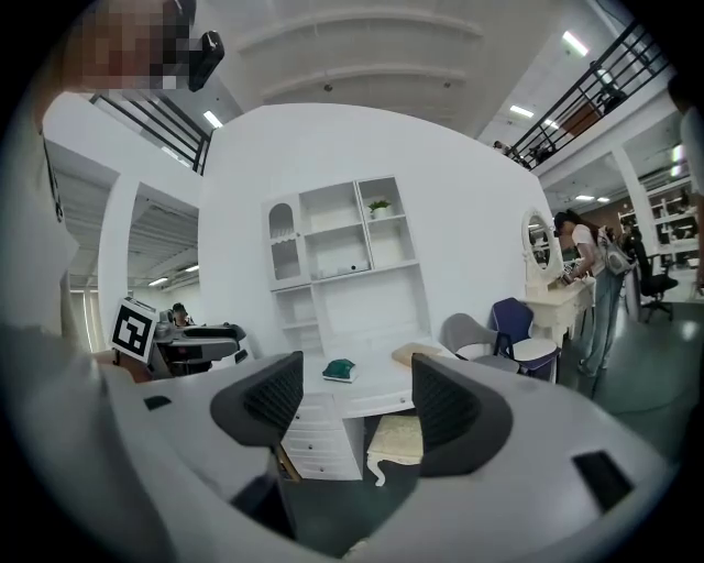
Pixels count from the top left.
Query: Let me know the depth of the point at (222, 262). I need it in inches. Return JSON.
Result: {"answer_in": 55.1}
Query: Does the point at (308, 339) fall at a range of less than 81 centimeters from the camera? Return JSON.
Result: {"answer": false}
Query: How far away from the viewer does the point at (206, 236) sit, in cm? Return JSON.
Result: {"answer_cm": 143.4}
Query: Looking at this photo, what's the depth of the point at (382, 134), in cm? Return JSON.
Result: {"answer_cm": 139.8}
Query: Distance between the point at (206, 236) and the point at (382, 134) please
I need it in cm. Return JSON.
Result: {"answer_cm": 215.8}
